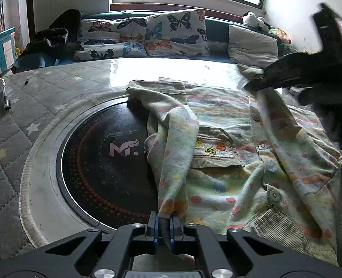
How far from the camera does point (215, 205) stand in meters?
0.18

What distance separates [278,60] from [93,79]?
328 mm

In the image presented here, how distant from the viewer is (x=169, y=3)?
2.12 metres

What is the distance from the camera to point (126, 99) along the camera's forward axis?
1.045 ft

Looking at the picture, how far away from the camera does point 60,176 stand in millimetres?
190

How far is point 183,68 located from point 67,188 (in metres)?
0.38

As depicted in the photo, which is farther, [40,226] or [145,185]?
[145,185]

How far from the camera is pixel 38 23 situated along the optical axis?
4.734 feet

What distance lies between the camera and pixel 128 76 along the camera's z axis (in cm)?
39.1

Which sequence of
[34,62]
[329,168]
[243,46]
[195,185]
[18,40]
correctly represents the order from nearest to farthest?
[195,185]
[329,168]
[34,62]
[243,46]
[18,40]

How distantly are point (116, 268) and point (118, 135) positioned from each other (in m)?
0.20

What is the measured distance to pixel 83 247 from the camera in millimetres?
68

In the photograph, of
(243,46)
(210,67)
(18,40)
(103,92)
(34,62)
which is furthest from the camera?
(18,40)

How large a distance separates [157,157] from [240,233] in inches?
5.22

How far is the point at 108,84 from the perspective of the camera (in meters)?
0.36

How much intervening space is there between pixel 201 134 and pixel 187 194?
0.10 meters

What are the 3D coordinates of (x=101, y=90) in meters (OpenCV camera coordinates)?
(-0.121, -0.089, 0.337)

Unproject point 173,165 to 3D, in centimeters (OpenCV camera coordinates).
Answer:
(0.2, 2.4, 18.1)

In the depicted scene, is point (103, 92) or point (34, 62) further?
point (34, 62)

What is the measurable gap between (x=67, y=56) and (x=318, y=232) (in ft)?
5.70

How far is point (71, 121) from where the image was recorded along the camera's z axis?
10.36 inches

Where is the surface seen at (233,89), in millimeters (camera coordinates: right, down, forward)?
(127, -102, 390)

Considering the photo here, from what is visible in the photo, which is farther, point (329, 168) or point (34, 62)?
point (34, 62)
